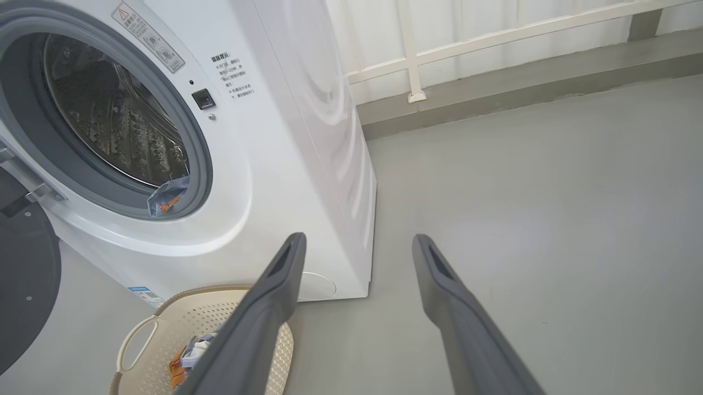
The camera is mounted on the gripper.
From where this photo was taken, how far away is pixel column 160, row 225? Tell me briefly. Its depth is about 0.485 metres.
whats closer to the camera pixel column 96, row 238 or pixel column 606, row 349
Tell me briefly. Pixel column 606, row 349 sits closer.
which one closer to camera, pixel column 591, row 260 or pixel column 447, row 159? Tell me briefly. That's pixel column 591, row 260.
what depth is pixel column 323, row 242 at
Tell me briefly. Depth: 0.432 metres.
Estimate how far from the lens pixel column 552, row 279 is. Tell me briefly. Pixel column 552, row 279 sits about 0.463 metres away.
Please estimate how far pixel column 96, row 238 lies from pixel column 591, row 260. Tell me briefly. About 0.915 metres apart.
